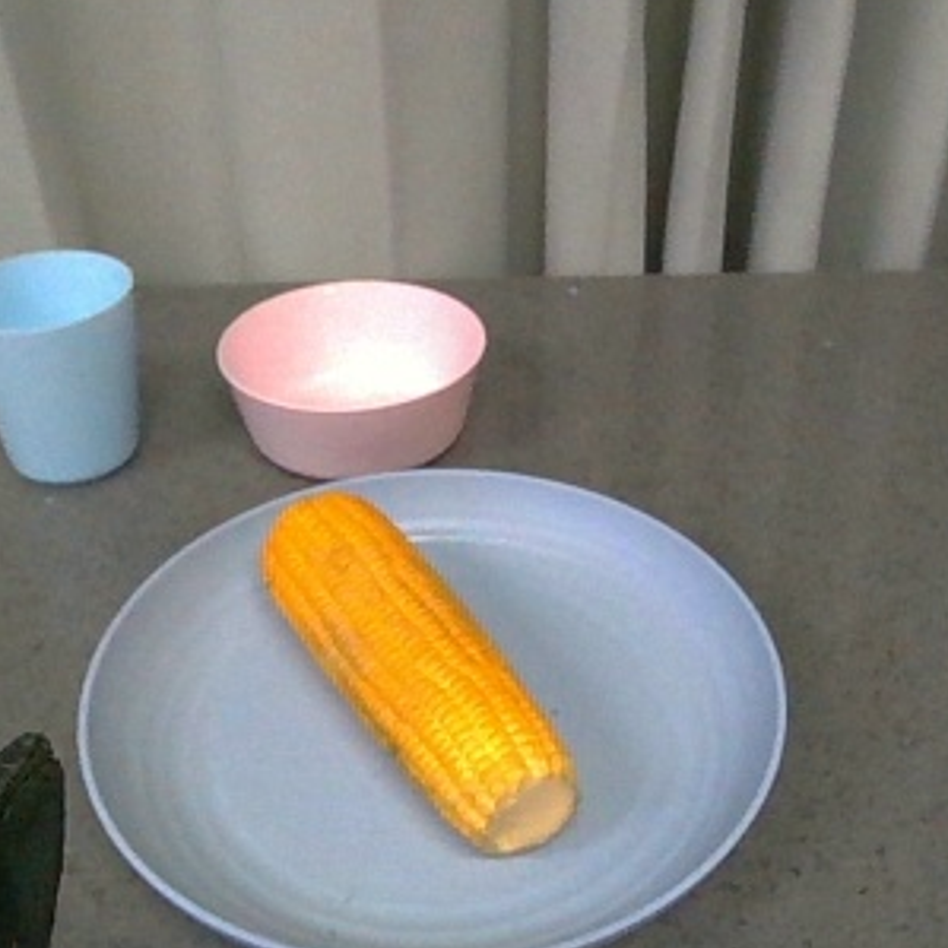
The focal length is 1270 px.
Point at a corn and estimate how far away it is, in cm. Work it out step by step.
Position in the image: (410, 670)
Edge pixels: (364, 718), (479, 624)
Size in pixels = √((479 - 364)² + (718 - 624)²) = 149 px
Physical size ≈ 4.6 cm
Distance from the camera = focal length × physical size / size in pixels = 1270 × 4.6 / 149 = 39.2 cm
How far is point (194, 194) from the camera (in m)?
0.724
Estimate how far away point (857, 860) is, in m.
0.377
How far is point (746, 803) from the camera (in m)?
0.362
